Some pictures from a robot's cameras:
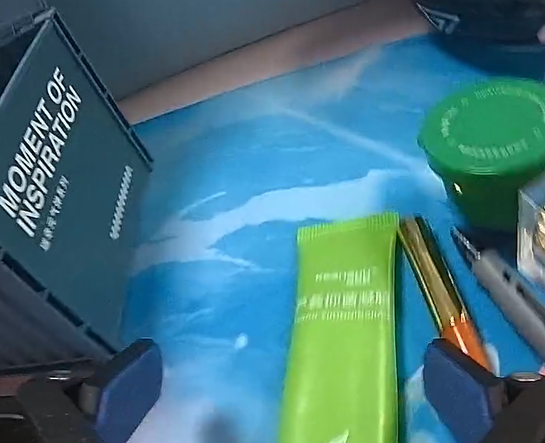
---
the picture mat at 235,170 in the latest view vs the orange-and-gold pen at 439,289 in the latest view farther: The picture mat.
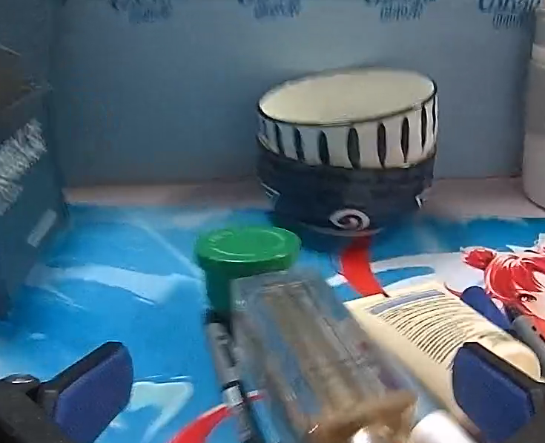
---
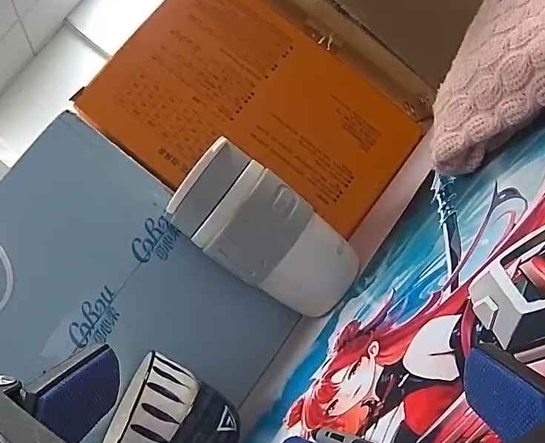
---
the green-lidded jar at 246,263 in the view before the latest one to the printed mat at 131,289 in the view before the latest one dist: 9 cm.
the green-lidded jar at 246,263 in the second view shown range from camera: 23 cm.
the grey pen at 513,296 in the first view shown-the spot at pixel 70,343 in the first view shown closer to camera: The grey pen at 513,296 in the first view shown.
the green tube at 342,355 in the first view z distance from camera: 16 cm.
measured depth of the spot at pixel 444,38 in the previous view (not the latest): 37 cm.
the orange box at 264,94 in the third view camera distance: 52 cm.
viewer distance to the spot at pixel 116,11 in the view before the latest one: 35 cm.
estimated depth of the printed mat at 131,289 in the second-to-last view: 29 cm.
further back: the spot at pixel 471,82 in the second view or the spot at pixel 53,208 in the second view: The spot at pixel 471,82 in the second view.
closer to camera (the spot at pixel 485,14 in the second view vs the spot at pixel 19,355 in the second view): The spot at pixel 19,355 in the second view.
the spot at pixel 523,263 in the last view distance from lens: 22 cm.
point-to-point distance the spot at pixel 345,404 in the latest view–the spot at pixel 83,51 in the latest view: 422 cm.
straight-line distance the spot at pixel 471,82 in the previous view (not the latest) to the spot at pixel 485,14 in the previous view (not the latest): 5 cm.
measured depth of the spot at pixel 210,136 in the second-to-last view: 40 cm.
